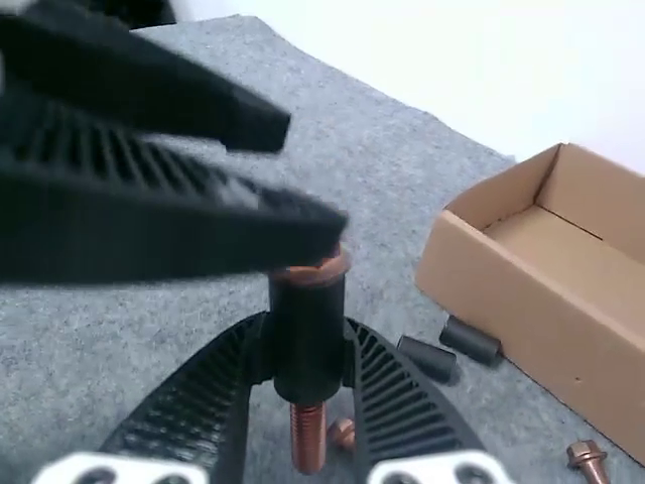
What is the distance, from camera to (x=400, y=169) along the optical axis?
17.56 inches

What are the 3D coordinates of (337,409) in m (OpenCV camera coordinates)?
(0.003, 0.092, 0.252)

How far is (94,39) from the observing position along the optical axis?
9.3 cm

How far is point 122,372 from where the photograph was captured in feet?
0.817

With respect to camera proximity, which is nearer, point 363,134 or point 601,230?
point 601,230

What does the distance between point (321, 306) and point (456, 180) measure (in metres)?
0.365

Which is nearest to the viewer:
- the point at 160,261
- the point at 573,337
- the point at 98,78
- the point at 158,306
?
the point at 160,261

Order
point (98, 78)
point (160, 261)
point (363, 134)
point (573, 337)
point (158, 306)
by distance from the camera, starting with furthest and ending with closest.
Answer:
1. point (363, 134)
2. point (158, 306)
3. point (573, 337)
4. point (98, 78)
5. point (160, 261)

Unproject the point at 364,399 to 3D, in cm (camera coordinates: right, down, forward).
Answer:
(0.7, 3.3, 9.7)

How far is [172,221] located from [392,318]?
253mm

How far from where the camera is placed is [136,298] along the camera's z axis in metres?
0.286

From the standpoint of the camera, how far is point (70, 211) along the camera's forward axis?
0.060 metres

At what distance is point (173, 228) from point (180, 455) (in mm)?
40

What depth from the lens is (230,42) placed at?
62.9 cm

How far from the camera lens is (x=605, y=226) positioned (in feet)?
1.300

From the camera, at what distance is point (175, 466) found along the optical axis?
2.87 inches

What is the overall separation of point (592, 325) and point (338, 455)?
15.0 cm

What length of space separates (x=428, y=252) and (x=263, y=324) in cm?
20.9

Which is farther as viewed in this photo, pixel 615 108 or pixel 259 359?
pixel 615 108

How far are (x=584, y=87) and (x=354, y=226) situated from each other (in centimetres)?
26.1

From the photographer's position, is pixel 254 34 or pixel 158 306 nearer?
pixel 158 306

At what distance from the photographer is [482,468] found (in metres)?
0.074

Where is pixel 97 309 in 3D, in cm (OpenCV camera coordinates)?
(-14.2, 4.0, 27.6)
